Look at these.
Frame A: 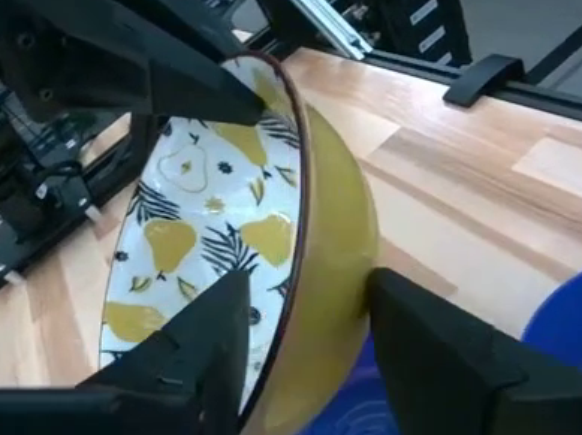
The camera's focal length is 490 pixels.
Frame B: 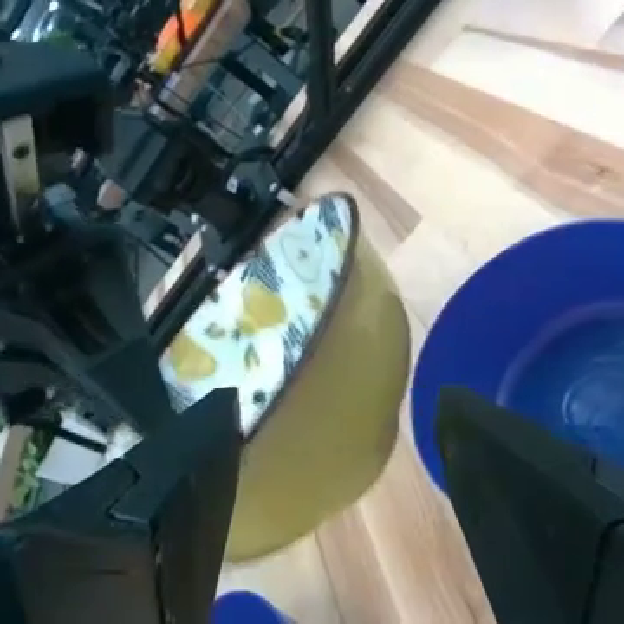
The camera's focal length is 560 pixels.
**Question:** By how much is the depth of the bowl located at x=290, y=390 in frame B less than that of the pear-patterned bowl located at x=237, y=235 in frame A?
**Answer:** 4.0cm

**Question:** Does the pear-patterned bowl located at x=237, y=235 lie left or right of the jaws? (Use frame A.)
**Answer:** Left

